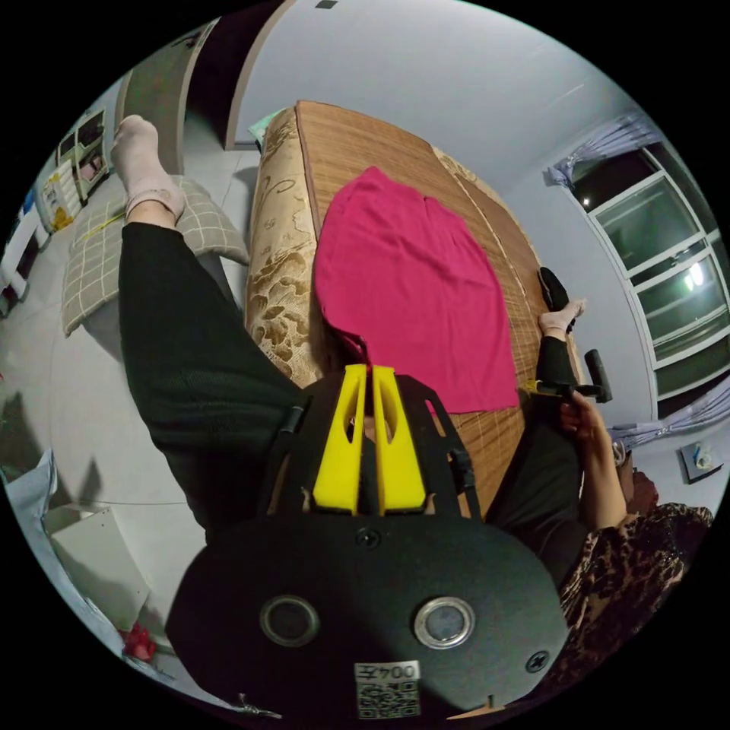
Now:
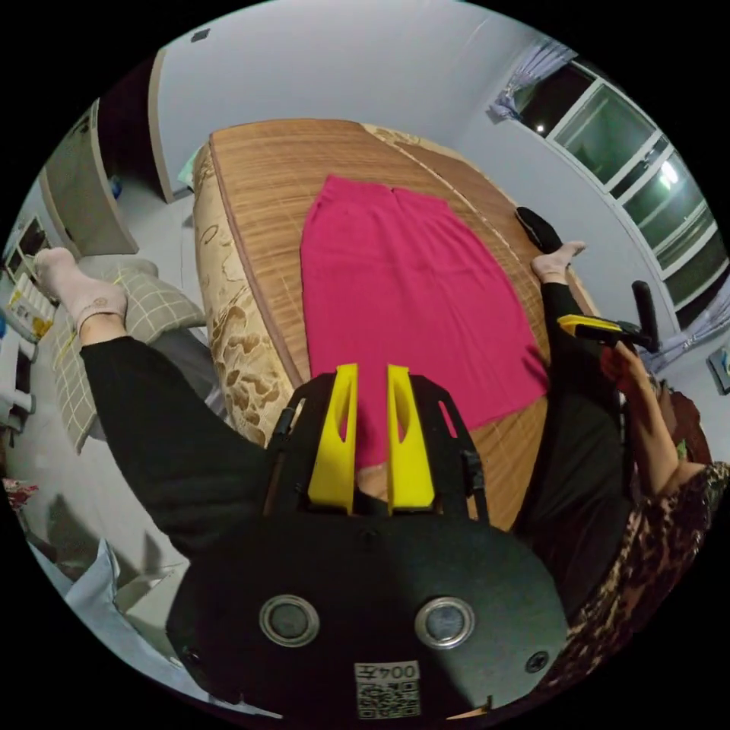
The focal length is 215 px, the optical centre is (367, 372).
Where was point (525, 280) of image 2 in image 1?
[531, 329]
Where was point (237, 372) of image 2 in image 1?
[281, 308]
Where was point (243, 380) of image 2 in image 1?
[285, 317]
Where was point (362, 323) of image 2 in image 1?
[400, 309]
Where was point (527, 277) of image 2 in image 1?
[533, 327]
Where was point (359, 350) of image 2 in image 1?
[393, 328]
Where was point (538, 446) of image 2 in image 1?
[509, 468]
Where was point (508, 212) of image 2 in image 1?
[532, 268]
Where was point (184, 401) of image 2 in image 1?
[226, 311]
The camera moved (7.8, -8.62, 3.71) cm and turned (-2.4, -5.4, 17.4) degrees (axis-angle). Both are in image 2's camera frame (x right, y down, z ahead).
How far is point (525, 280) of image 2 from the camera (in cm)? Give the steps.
In image 1: (531, 329)
Lens distortion: too large to triangulate
Estimated depth ≈ 71.7 cm
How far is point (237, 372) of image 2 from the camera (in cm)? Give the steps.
In image 1: (281, 308)
Lens distortion: too large to triangulate
Estimated depth ≈ 34.6 cm
